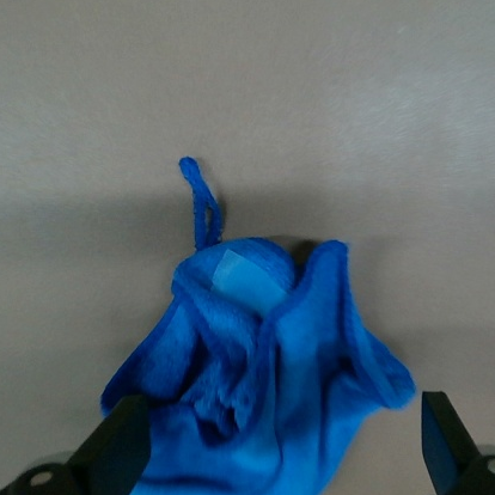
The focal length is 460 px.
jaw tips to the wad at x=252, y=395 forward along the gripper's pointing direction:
2.8 centimetres
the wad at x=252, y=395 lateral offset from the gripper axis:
1.5 centimetres left
